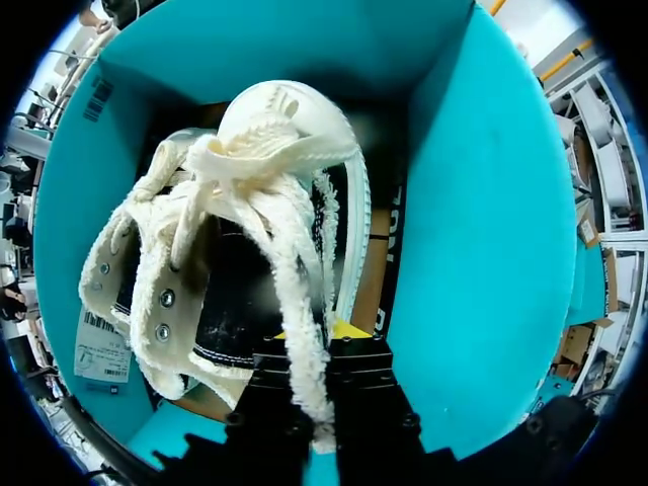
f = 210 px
The spot at (349, 93) is farther from the camera than the spot at (430, 174) by 2 inches.
The camera sees the shoe @ (253, 203) at a depth of 3 inches.
Looking through the camera, the spot at (453, 135) is about 4 inches away.
Of the spot at (149, 285) and the spot at (442, 92), the lower depth value goes to the spot at (149, 285).
Going straight from the shoe @ (253, 203) to the spot at (453, 135) covers 5 inches.
The scene depth at the spot at (258, 186) is 3 inches.
From the look of it, the spot at (296, 253) is 3 inches from the camera.
